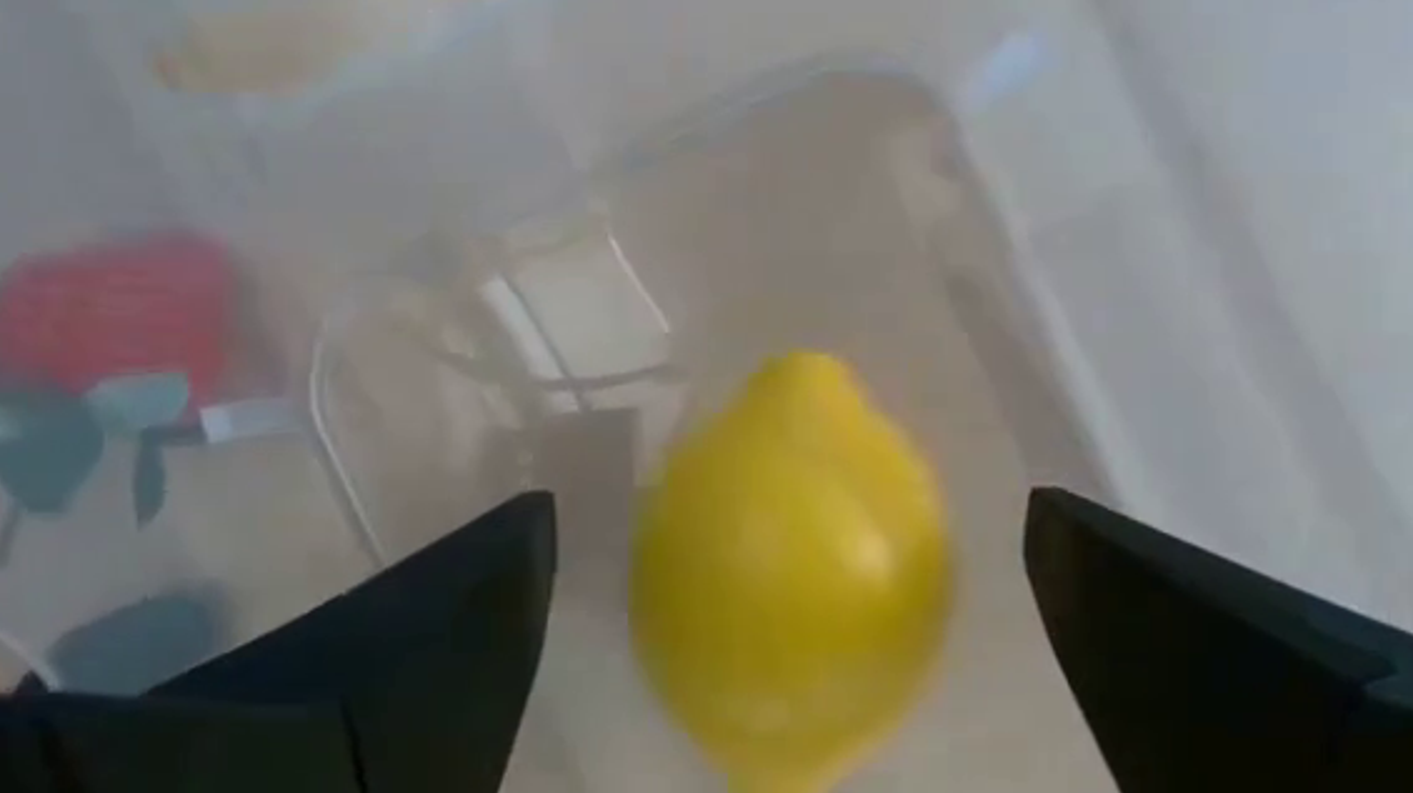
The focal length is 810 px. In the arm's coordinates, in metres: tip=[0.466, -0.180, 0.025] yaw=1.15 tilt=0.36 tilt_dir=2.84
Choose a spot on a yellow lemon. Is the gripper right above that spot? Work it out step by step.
Yellow lemon: at (794, 556)
Where the gripper would land: (798, 525)
Gap right in the picture ≈ -0.001 m
Gap up in the picture ≈ -0.004 m
Picture right, in the arm's axes = (cos(yaw), sin(yaw)) = (cos(1.15), sin(1.15)) = (0.408, 0.913)
Picture up, in the arm's axes = (-sin(yaw), cos(yaw)) = (-0.913, 0.408)
Move = gap right × picture right + gap up × picture up = -0.001 × (0.408, 0.913) + (-0.004) × (-0.913, 0.408) = (0.003, -0.003) m
Target = tip + move = (0.466, -0.180) + (0.003, -0.003) = (0.469, -0.183) m
Distance to move = √(0.003² + (-0.003)²) = 0.004 m
Lined up (within 0.02 m)? 0.004 < 0.02, so yes
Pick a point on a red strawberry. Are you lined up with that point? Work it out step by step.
Red strawberry: at (98, 311)
Where the gripper would land: (798, 525)
Gap right in the picture ≈ -0.118 m
Gap up in the picture ≈ 0.031 m
Picture right, in the arm's axes = (cos(yaw), sin(yaw)) = (cos(1.15), sin(1.15)) = (0.408, 0.913)
Picture up, in the arm's axes = (-sin(yaw), cos(yaw)) = (-0.913, 0.408)
Move = gap right × picture right + gap up × picture up = -0.118 × (0.408, 0.913) + 0.031 × (-0.913, 0.408) = (-0.076, -0.095) m
Target = tip + move = (0.466, -0.180) + (-0.076, -0.095) = (0.390, -0.275) m
Distance to move = √((-0.076)² + (-0.095)²) = 0.122 m
Lined up (within 0.02 m)? 0.122 ≥ 0.02, so no
